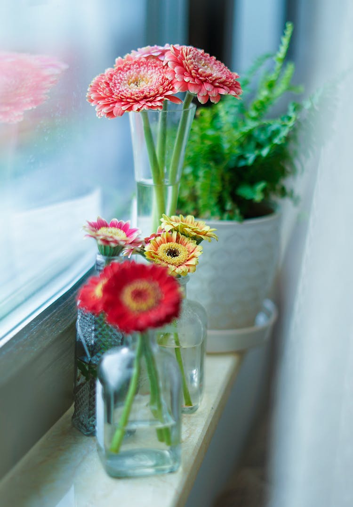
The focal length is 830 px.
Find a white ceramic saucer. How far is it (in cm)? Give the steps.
Location: (244, 333)
Endpoints: (206, 351), (277, 314)
Span in the image = sqrt((277 - 206)^2 + (351 - 314)^2) = 80 px
Physical span ≈ 10.3 cm
Depth = focal length * physical span / span in the image = 830 * 10.3 / 80 = 106.9 cm
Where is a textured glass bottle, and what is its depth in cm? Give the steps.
Location: (90, 358)
Endpoints: (81, 431), (104, 256)
Span in the image = sqrt((104 - 81)^2 + (431 - 256)^2) = 177 px
Physical span ≈ 17.9 cm
Depth = focal length * physical span / span in the image = 830 * 17.9 / 177 = 83.9 cm
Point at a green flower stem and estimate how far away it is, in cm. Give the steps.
Location: (177, 154)
Endpoints: (169, 215), (188, 92)
Span in the image = sqrt((188 - 169)^2 + (215 - 92)^2) = 124 px
Physical span ≈ 13.1 cm
Depth = focal length * physical span / span in the image = 830 * 13.1 / 124 = 87.7 cm
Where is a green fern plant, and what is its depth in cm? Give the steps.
Location: (247, 146)
Endpoints: (205, 217), (292, 24)
Span in the image = sqrt((292 - 205)^2 + (217 - 24)^2) = 212 px
Physical span ≈ 26.6 cm
Depth = focal length * physical span / span in the image = 830 * 26.6 / 212 = 104.1 cm
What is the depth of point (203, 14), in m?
1.32
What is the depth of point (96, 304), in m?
0.73
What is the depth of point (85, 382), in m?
0.85
